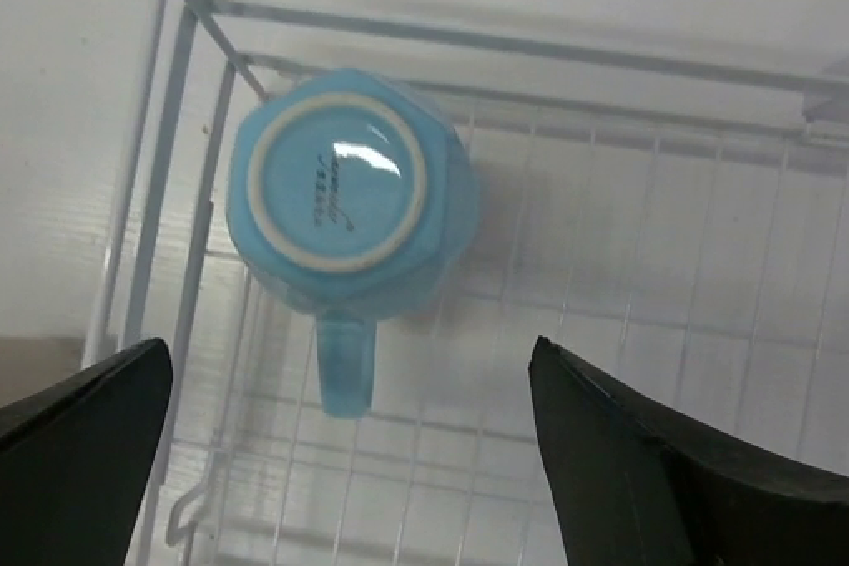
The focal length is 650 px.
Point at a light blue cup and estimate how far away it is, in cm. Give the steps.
Location: (351, 185)
Opposite edges: (266, 285), (472, 173)
Size in pixels = √((472 − 266)² + (285 − 173)²) = 234 px
Physical size ≈ 6.5 cm
Distance from the camera = focal length × physical size / size in pixels = 650 × 6.5 / 234 = 18.1 cm
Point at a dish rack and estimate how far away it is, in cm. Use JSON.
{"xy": [701, 251], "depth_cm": 31.2}
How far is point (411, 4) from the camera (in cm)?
31.9
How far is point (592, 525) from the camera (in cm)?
10.7
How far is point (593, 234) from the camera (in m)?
0.316
